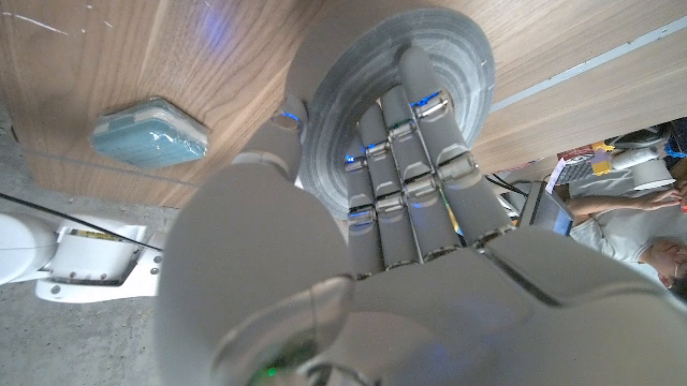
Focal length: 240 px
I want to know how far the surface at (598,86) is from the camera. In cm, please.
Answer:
The depth is 31 cm.
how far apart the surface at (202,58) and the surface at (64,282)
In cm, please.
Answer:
The distance is about 25 cm.
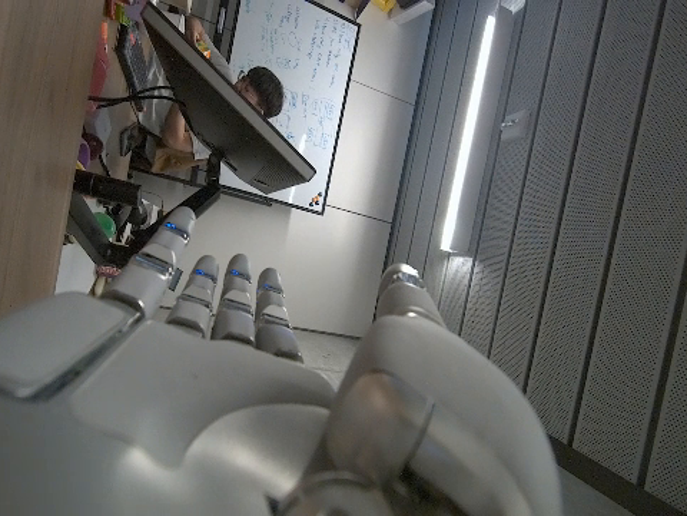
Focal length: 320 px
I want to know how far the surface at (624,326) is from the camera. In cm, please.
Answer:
The depth is 121 cm.
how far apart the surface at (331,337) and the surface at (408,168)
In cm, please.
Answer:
The distance is about 133 cm.
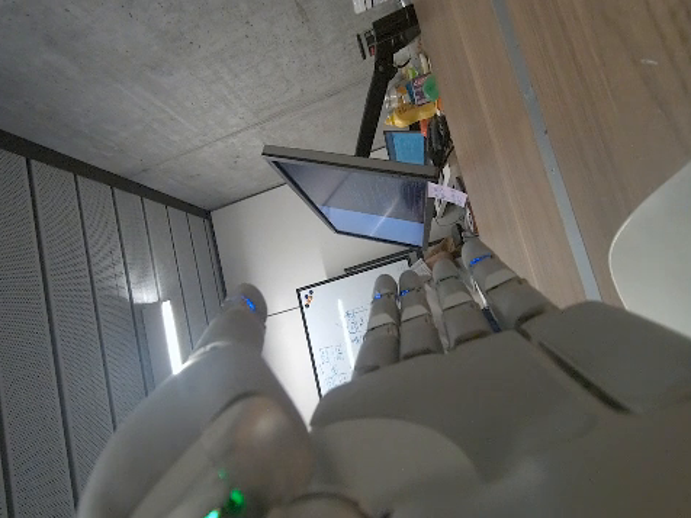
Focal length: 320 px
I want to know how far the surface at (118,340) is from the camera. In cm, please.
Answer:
The depth is 155 cm.
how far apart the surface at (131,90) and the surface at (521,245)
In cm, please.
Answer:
The distance is about 157 cm.
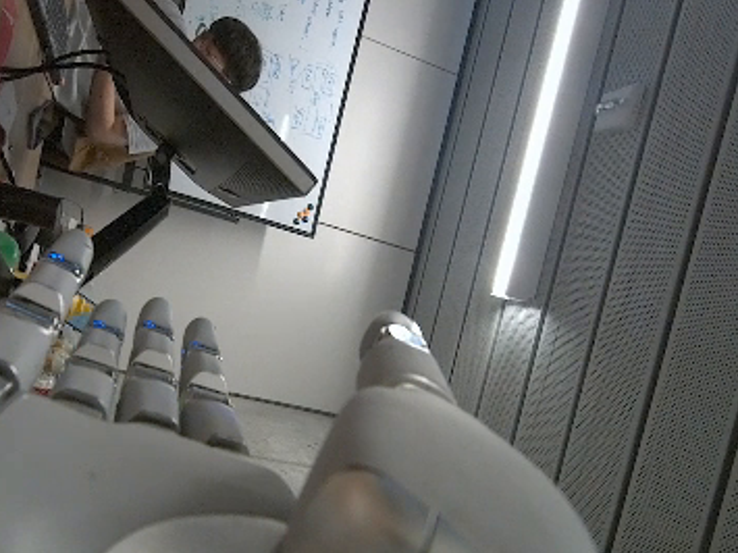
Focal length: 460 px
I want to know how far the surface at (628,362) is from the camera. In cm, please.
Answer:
The depth is 157 cm.
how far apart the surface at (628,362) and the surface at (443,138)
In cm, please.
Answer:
The distance is about 145 cm.
